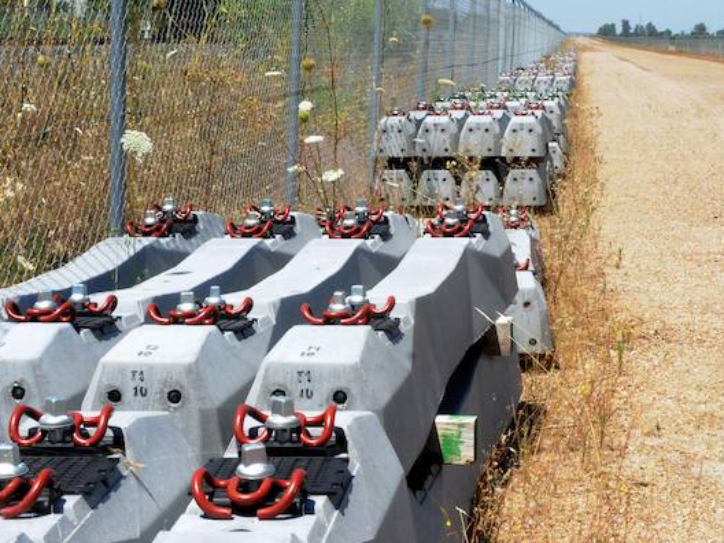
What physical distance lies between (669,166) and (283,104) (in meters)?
9.02

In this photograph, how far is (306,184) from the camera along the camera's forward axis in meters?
8.53

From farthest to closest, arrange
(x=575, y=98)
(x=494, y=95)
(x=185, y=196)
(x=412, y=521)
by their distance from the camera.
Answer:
(x=575, y=98) > (x=494, y=95) > (x=185, y=196) > (x=412, y=521)

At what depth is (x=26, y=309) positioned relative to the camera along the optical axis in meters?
3.70

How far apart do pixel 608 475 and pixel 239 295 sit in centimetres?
171

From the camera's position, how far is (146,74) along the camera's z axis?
18.2ft

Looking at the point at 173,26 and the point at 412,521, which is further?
the point at 173,26

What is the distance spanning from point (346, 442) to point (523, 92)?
488 inches

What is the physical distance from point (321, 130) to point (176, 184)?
2.75m

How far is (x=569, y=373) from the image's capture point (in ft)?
19.7

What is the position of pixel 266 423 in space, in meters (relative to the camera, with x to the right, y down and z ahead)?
(-0.20, 0.32, 2.66)

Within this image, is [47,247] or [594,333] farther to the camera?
[594,333]

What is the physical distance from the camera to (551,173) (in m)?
11.9

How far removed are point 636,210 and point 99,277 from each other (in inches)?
322

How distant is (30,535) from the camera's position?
227 cm

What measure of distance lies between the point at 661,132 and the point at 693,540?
17.2 metres

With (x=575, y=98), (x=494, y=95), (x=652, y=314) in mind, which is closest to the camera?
(x=652, y=314)

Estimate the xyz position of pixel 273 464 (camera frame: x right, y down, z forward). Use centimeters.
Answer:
(-18, 40, 257)

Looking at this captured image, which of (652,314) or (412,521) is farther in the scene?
(652,314)

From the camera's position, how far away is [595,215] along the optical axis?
1145 centimetres

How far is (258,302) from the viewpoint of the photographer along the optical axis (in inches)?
150

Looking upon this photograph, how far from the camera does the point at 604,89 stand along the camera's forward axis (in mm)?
34703

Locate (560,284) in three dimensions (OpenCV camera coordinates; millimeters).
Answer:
(1242, 82, 7691)
